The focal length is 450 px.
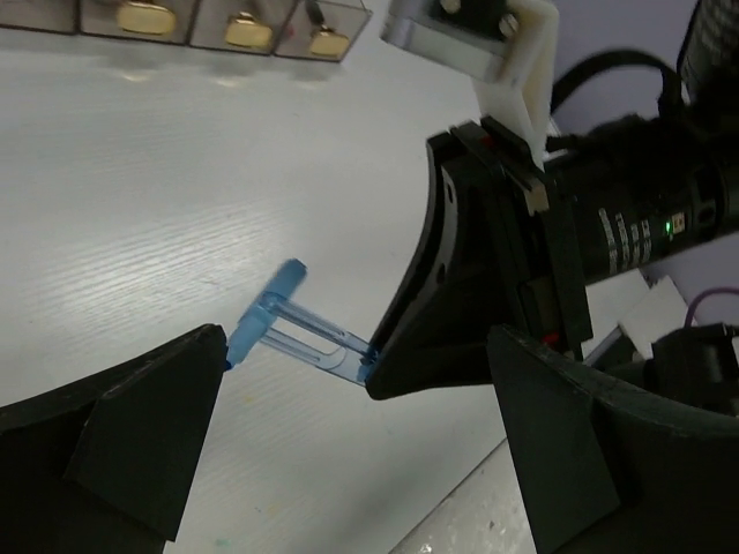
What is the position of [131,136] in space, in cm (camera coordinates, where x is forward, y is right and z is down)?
(32.0, -17.3, -10.5)

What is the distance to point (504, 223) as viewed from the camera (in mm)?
160

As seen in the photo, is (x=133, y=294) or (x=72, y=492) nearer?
(x=72, y=492)

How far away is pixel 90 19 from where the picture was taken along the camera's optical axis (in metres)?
0.318

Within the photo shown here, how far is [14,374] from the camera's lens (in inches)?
9.43

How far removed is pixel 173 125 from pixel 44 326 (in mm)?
172

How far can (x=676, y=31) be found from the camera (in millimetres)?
577

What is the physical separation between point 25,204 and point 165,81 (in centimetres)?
14.5

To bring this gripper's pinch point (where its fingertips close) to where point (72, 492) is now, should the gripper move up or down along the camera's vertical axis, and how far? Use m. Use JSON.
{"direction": "down", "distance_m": 0.019}

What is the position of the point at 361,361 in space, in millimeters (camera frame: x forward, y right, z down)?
(222, -5, 38)

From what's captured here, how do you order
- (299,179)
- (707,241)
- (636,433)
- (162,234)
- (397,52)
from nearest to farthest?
1. (636,433)
2. (707,241)
3. (162,234)
4. (299,179)
5. (397,52)

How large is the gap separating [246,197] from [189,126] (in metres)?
0.070

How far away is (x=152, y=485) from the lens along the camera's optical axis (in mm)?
103

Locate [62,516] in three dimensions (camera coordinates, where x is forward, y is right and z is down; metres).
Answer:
(0.075, -0.052, 0.039)

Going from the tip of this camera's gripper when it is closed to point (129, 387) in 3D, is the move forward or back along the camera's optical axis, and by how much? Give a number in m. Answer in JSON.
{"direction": "back", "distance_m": 0.056}

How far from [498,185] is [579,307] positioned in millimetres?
60

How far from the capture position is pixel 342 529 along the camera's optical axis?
30.2 cm

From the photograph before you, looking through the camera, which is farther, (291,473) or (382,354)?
(291,473)

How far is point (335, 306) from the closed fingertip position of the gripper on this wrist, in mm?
213

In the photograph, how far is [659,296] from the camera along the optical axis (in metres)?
0.643

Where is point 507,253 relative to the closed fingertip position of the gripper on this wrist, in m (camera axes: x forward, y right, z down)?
(0.016, 0.055, -0.027)

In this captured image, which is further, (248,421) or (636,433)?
(248,421)

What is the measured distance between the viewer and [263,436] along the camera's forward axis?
29.6 centimetres

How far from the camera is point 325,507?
301 millimetres

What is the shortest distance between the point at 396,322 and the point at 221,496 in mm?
159

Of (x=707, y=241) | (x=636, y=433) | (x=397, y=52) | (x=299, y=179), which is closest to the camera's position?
(x=636, y=433)

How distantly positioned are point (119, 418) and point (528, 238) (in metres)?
0.137
